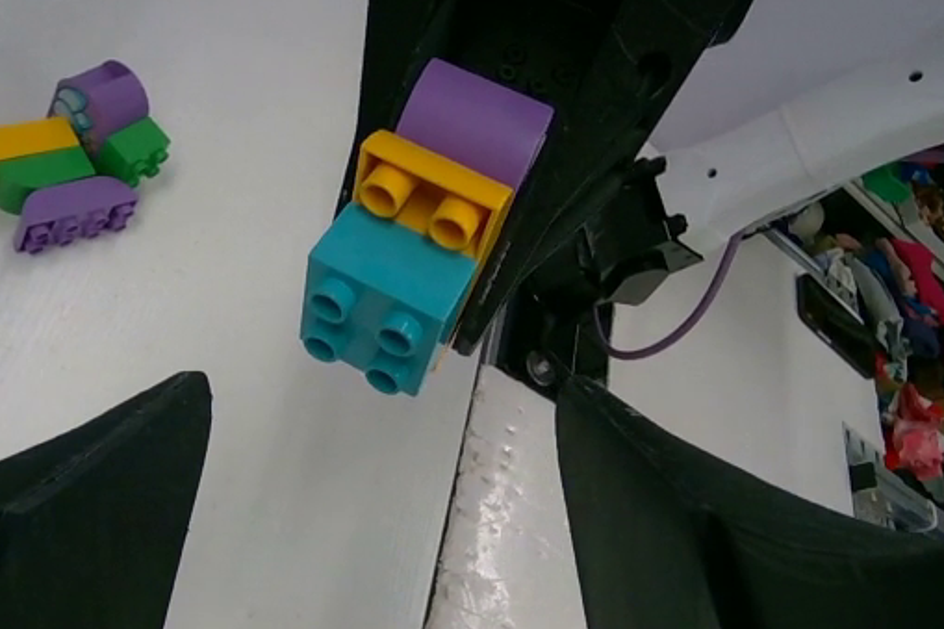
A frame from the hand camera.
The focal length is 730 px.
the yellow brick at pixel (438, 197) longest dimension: 3cm.
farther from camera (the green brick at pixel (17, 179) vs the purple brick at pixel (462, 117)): The green brick.
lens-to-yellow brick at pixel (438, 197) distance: 15cm.
